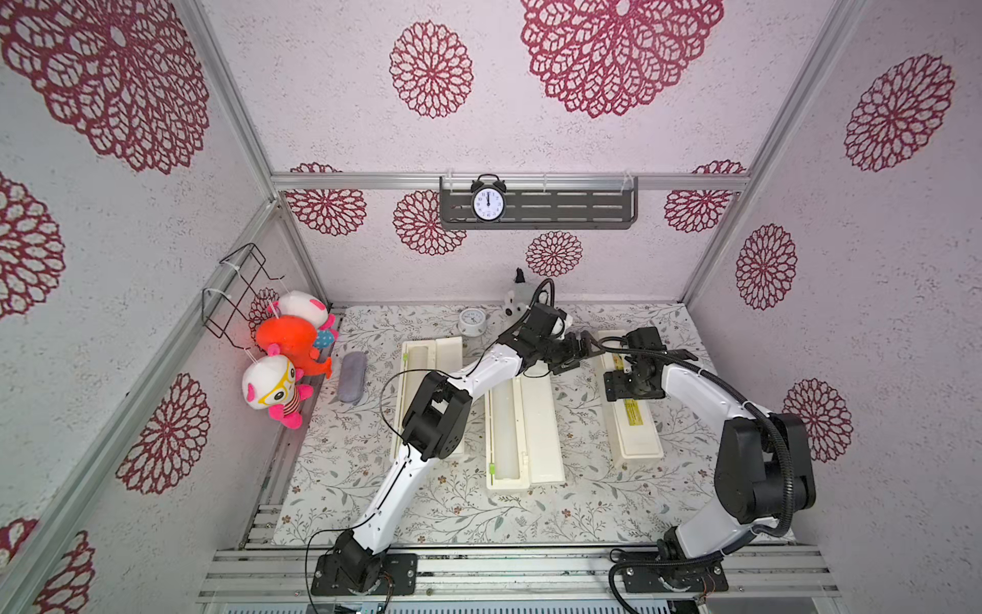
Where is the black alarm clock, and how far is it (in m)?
(489, 199), 0.915 m
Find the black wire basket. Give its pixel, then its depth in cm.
(228, 299), 76.5 cm
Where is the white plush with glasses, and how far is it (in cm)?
(269, 382), 81.3 cm
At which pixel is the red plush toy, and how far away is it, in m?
(293, 336), 0.888 m
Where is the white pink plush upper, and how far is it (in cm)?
(294, 302), 95.9 cm
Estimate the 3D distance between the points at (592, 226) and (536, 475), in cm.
61.2
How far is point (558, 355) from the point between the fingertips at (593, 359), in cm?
12.3
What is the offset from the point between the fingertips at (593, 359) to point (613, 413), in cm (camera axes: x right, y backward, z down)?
3.0, 6.6, 12.2
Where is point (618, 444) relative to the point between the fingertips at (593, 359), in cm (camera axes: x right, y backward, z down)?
2.8, 10.2, 18.6
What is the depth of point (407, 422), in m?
0.659
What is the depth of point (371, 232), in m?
1.079
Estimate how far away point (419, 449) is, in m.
0.652
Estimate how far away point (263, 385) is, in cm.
81.3
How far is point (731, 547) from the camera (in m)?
0.575
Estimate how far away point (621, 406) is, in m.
0.885
